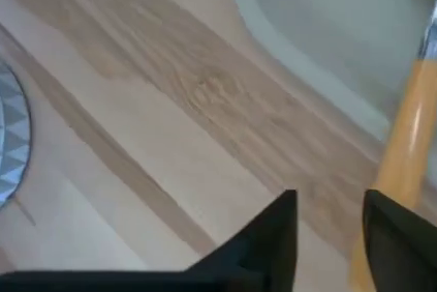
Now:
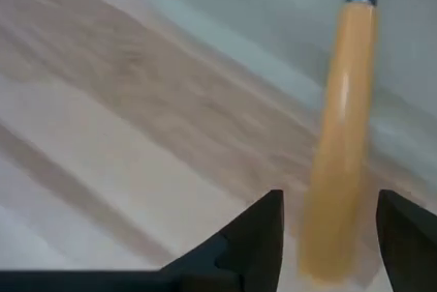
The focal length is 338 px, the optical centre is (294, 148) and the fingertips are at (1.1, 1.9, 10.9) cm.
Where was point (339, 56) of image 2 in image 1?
[408, 100]
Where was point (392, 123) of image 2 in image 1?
out of view
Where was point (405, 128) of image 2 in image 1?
out of view
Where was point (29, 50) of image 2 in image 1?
[121, 50]
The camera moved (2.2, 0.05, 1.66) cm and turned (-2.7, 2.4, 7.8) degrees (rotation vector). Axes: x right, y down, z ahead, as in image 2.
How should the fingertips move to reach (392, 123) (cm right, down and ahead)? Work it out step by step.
In image 1: out of view, so can't triangulate
Estimated depth ≈ 13.5 cm
Right of the camera = (x - centre x) * depth / focal length = (392 - 294) * 13.5 / 338 = 3.9 cm
Down from the camera = (y - centre y) * depth / focal length = (123 - 148) * 13.5 / 338 = -1.0 cm
From the fingertips = (right, down, depth) - fingertips = (3.9, -1.0, 13.5) - (1.1, 1.9, 10.9) = (2.8, -2.9, 2.6) cm
If I closed now, would that point be between the fingertips? no
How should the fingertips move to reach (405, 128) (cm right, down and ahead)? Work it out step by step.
In image 1: out of view, so can't triangulate
Estimated depth ≈ 13.4 cm
Right of the camera = (x - centre x) * depth / focal length = (405 - 294) * 13.4 / 338 = 4.4 cm
Down from the camera = (y - centre y) * depth / focal length = (128 - 148) * 13.4 / 338 = -0.8 cm
From the fingertips = (right, down, depth) - fingertips = (4.4, -0.8, 13.4) - (1.1, 1.9, 10.9) = (3.3, -2.7, 2.5) cm
If I closed now, would that point be between the fingertips? no
